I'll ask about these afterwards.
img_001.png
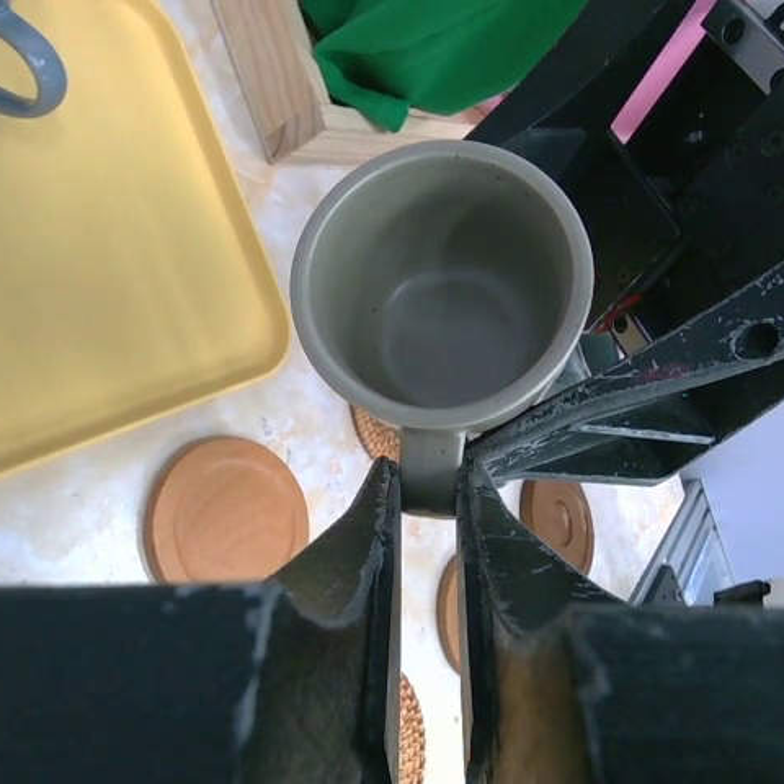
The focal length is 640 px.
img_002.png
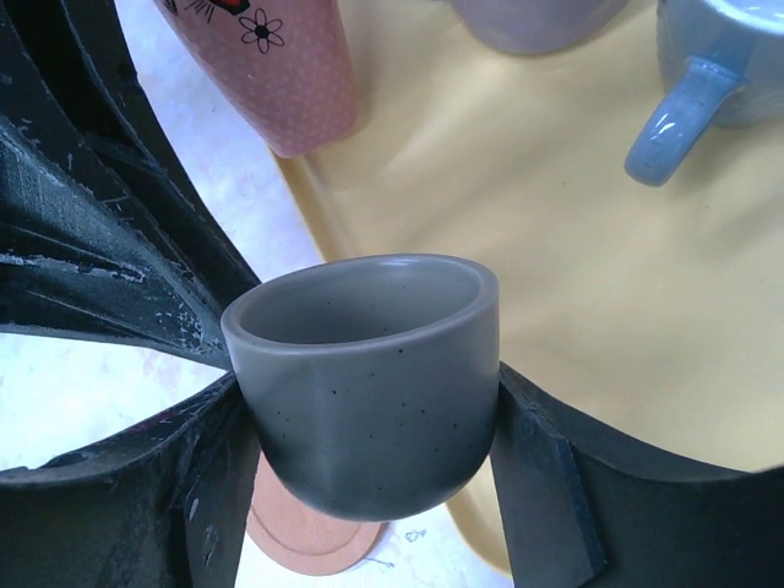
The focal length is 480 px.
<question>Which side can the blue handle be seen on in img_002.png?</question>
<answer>Right</answer>
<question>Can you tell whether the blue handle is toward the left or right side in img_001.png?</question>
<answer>Left</answer>
